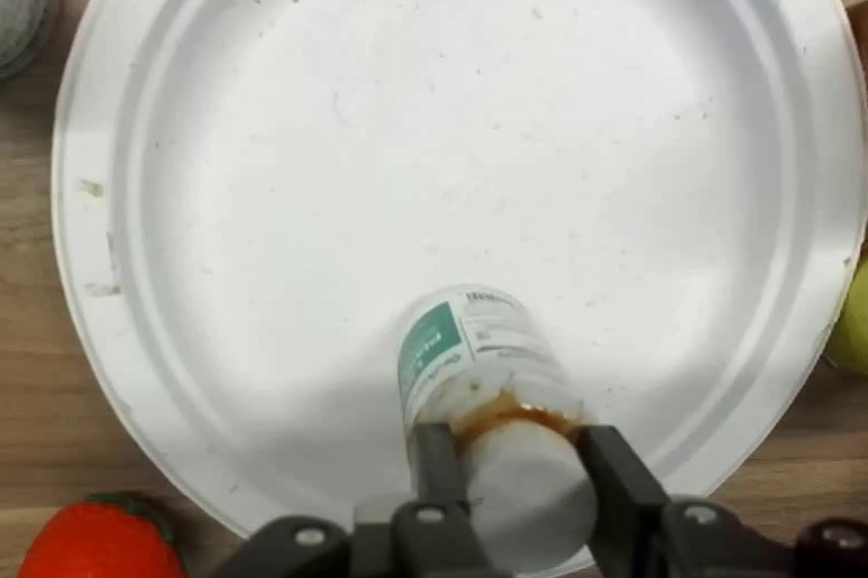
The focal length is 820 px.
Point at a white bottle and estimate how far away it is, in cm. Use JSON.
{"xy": [491, 367], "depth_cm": 18.2}
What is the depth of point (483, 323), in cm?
20.5
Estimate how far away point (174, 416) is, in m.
0.23
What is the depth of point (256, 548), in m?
0.12
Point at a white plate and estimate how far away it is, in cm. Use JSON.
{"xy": [457, 162], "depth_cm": 23.3}
